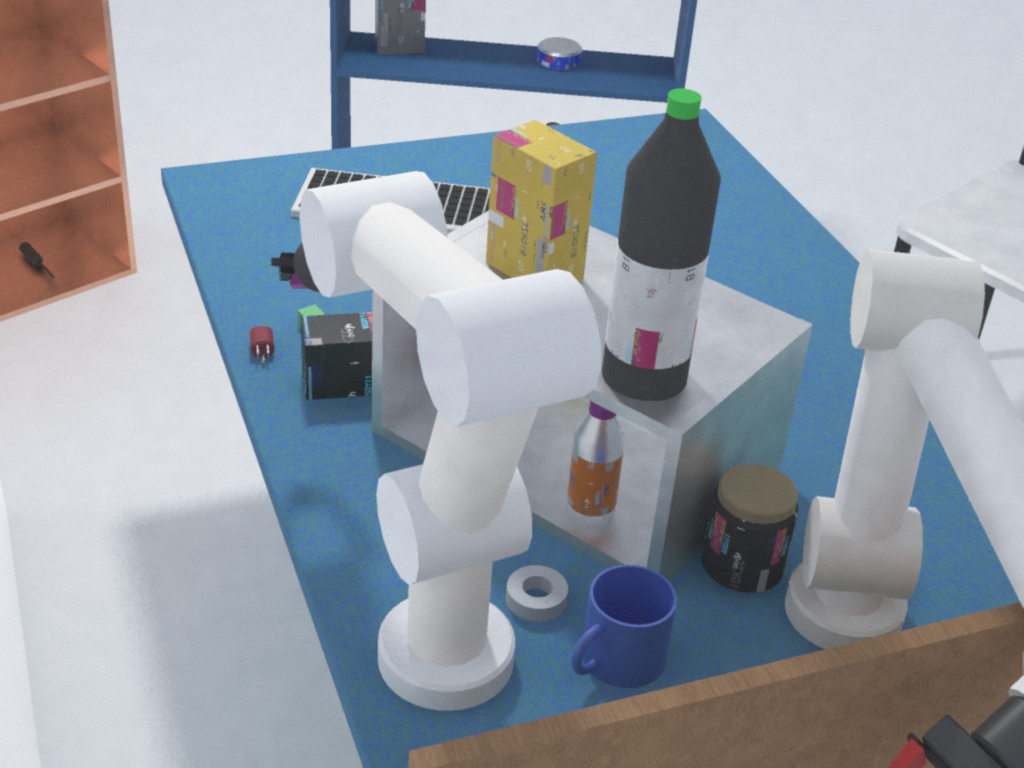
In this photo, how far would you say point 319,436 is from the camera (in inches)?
68.02

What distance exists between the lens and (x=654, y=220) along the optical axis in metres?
1.34

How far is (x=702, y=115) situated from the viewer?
8.136 ft

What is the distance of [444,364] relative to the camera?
111.4 centimetres

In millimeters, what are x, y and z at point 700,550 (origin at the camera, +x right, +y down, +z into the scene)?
(207, 183, 1609)

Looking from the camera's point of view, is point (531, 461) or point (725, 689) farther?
point (531, 461)

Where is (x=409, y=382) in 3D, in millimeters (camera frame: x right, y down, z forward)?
(-121, -2, 1735)

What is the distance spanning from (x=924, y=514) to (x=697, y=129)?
607 millimetres

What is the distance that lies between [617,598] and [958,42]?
343.7cm

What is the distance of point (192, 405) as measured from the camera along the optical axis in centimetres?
278.3

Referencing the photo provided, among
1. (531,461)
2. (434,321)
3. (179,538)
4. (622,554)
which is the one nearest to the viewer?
(434,321)

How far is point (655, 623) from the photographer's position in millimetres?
1398

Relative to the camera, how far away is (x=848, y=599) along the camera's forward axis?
4.869 ft

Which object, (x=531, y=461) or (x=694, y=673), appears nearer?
(x=694, y=673)

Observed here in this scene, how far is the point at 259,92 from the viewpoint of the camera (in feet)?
12.68

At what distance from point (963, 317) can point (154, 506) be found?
5.338 ft

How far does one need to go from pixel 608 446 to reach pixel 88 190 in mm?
1761
